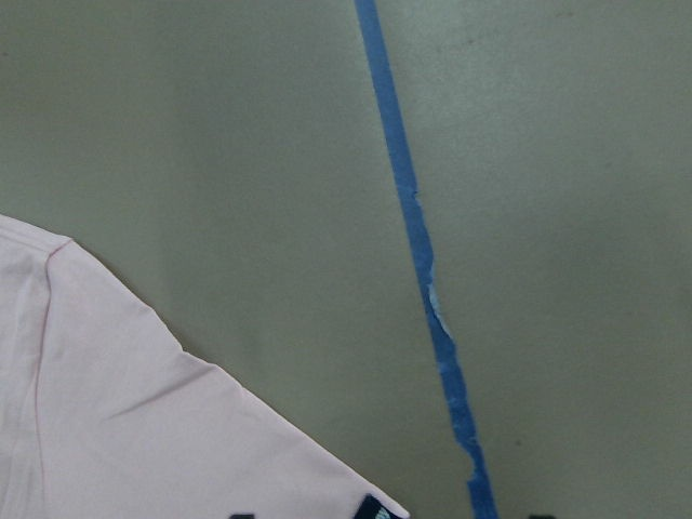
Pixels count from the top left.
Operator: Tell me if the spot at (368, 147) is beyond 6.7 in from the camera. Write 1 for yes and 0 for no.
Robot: 1
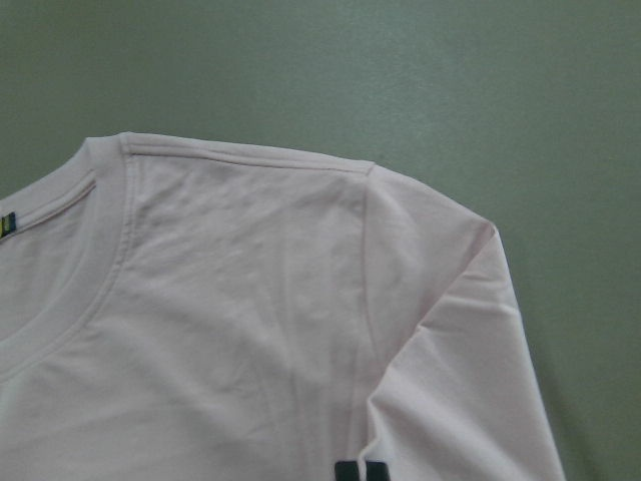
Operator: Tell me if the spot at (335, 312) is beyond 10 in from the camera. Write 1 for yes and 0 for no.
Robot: 0
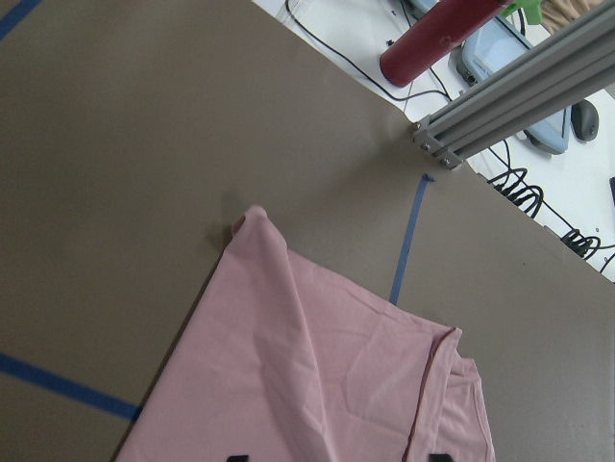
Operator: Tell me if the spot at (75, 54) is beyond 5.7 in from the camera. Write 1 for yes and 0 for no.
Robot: 1
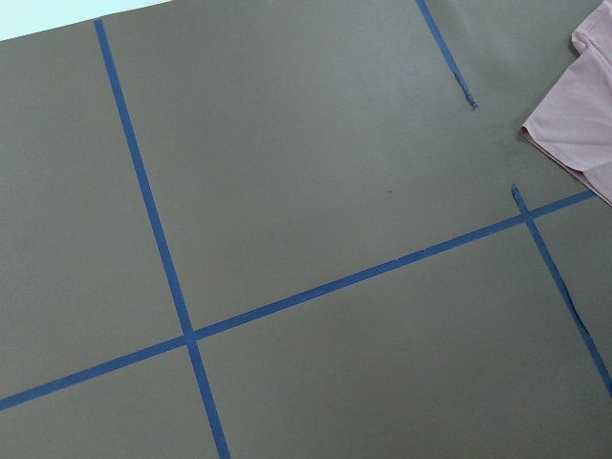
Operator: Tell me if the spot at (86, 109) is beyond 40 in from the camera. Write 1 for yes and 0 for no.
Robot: 0
